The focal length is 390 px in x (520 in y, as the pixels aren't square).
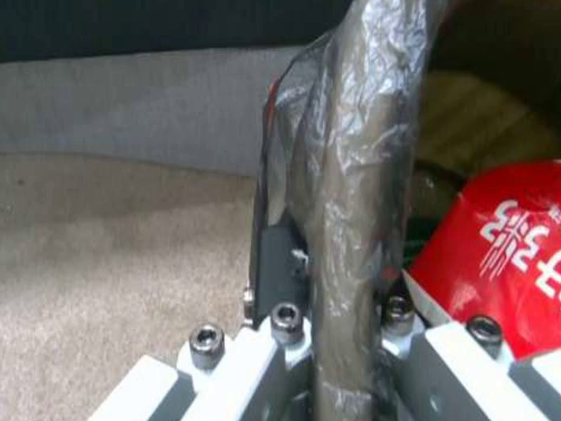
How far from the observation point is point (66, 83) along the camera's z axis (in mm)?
497

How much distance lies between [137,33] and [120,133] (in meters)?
0.163

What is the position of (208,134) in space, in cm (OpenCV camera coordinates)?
(-9.9, -7.8, 53.2)

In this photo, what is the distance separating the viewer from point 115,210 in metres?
0.503

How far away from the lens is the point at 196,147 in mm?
548

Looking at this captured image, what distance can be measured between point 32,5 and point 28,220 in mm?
208

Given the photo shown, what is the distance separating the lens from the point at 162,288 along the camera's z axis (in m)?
0.432

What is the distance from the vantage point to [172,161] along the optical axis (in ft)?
1.841

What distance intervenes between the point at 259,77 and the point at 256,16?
0.063 metres

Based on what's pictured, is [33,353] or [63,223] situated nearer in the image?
[33,353]

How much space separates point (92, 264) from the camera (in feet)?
1.470

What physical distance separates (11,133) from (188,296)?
34.6 cm

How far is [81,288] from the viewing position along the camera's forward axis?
426 millimetres

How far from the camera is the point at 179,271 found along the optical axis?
1.472 feet

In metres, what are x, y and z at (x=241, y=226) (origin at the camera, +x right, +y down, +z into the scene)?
(-0.050, 0.016, 0.497)

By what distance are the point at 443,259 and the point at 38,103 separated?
54.2 cm

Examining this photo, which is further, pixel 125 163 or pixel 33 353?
pixel 125 163

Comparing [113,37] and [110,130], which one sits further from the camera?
[110,130]

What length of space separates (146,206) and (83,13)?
0.190m

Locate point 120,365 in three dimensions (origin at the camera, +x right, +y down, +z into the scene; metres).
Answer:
(-0.160, 0.116, 0.377)

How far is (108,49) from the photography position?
418 millimetres
